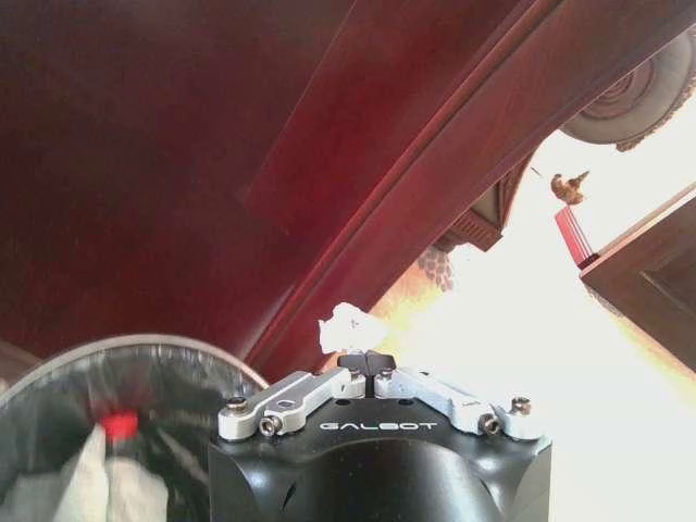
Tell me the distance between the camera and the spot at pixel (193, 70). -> About 564 mm from the camera.
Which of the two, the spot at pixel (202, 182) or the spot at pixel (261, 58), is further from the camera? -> The spot at pixel (202, 182) is the farther one.
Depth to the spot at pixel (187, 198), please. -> Around 636 mm.
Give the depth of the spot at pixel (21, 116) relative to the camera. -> Its depth is about 562 mm.
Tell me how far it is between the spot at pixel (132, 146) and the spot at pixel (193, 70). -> Close to 146 mm.
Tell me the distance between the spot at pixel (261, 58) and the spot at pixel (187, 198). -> roughly 229 mm
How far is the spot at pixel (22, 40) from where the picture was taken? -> Around 547 mm.
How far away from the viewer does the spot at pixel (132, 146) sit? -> That's 612 mm.
